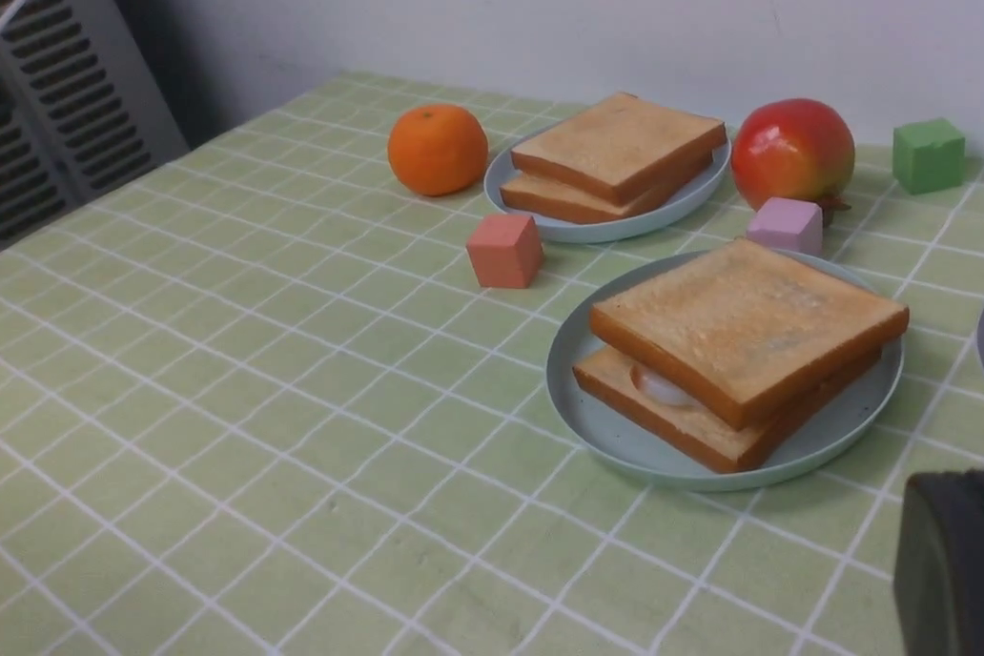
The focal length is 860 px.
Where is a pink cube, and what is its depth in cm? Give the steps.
Location: (787, 223)
Opposite edges: (753, 217), (822, 230)
Size in pixels = √((822 - 753)² + (230 - 217)²) = 70 px
Actual size ≈ 4.2 cm
Distance = focal length · actual size / size in pixels = 860 · 4.2 / 70 = 51.6 cm
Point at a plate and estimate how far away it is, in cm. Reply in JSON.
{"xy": [625, 447], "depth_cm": 43.6}
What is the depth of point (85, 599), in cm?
42.0
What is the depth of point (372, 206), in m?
0.71
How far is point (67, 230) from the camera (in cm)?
77.6
